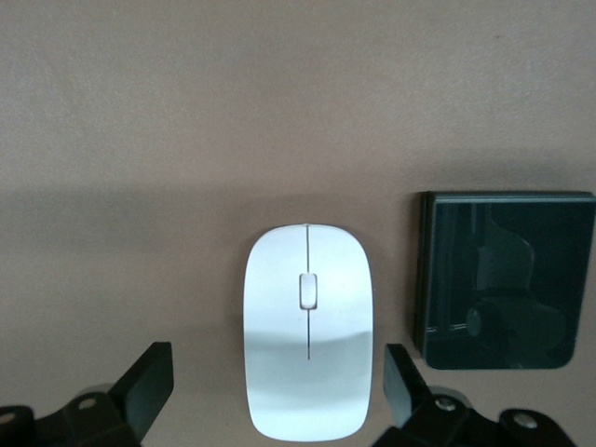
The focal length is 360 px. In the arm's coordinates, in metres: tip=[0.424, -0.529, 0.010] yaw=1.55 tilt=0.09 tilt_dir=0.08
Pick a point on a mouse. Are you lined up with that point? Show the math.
Mouse: pixel (307, 317)
Going straight down, the gripper lands at: (278, 363)
Offset right in the picture ≈ 0.013 m
Offset up in the picture ≈ 0.025 m
Picture right, in the arm's axes = (cos(yaw), sin(yaw)) = (cos(1.55), sin(1.55)) = (0.021, 1.000)
Picture up, in the arm's axes = (-sin(yaw), cos(yaw)) = (-1.000, 0.021)
Move = offset right × picture right + offset up × picture up = 0.013 × (0.021, 1.000) + 0.025 × (-1.000, 0.021) = (-0.025, 0.014) m
Target = tip + move = (0.424, -0.529) + (-0.025, 0.014) = (0.399, -0.515) m
Length of the move = √((-0.025)² + 0.014²) = 0.029 m
Lined up (within 0.02 m)? 0.029 ≥ 0.02, so no
